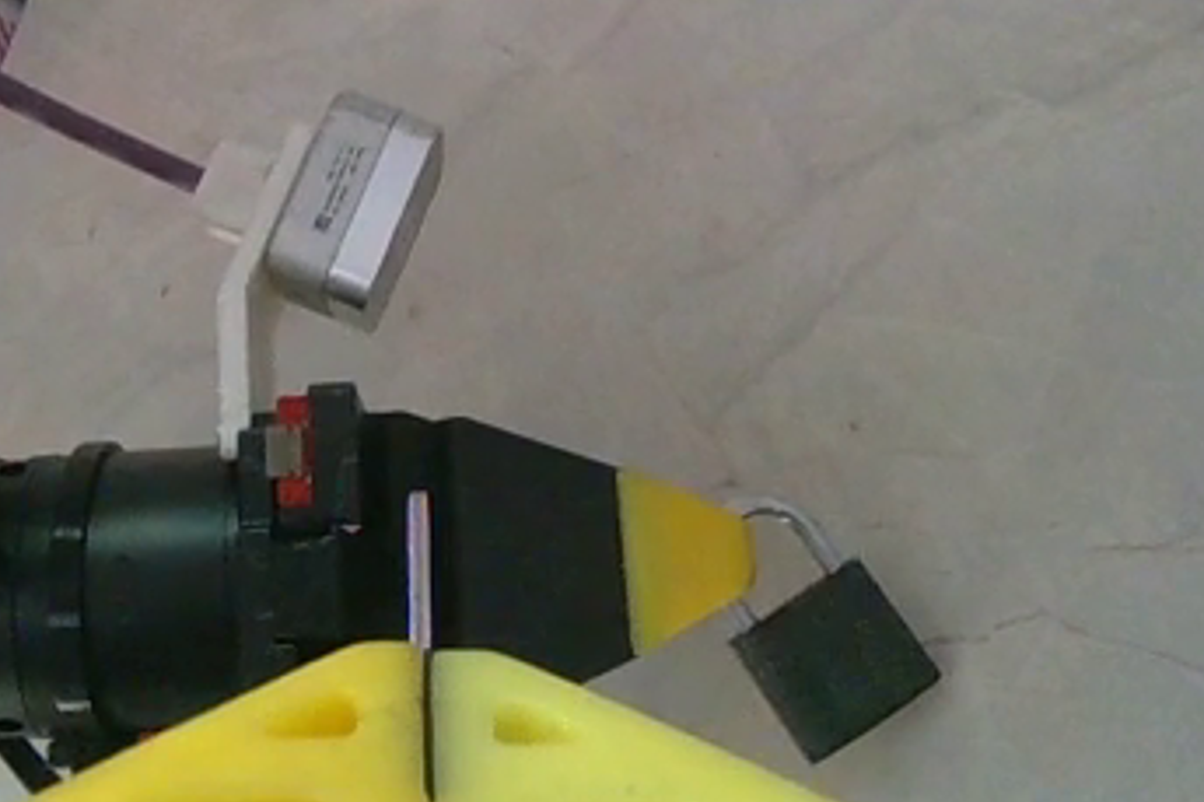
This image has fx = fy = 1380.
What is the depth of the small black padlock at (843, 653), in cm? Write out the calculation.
True span ~ 3.3 cm
Endpoints: (770, 706), (899, 615)
Span in the image = sqrt((899 - 770)**2 + (706 - 615)**2) = 158 px
Depth = focal length * true span / span in the image = 1380 * 3.3 / 158 = 28.8 cm
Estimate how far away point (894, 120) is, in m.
0.348
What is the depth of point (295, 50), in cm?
61.6
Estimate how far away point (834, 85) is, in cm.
36.9
